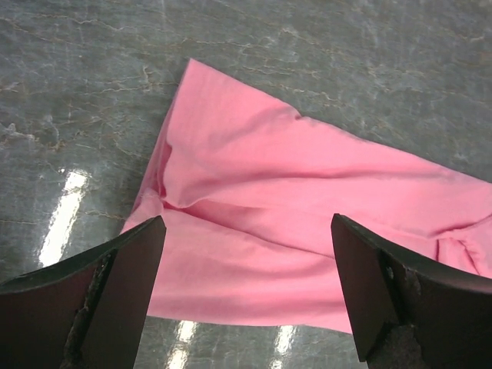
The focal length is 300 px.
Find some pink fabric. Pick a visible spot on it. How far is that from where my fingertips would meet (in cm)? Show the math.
Where the fingertips would meet: pixel (247, 223), depth ≈ 14.9 cm
Pink fabric: pixel (248, 178), depth ≈ 29.0 cm
Ahead = object depth - fingertip depth = 29.0 - 14.9 = 14.1 cm
Right of the fingertips ≈ 0.0 cm
Down from the fingertips ≈ -2.5 cm
Straight-line distance = √(ahead² + right² + down²) = √(14.1² + 0.0² + (-2.5)²) = 14.3 cm
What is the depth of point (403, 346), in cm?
7.9
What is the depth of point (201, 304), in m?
0.272
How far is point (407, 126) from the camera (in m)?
0.392
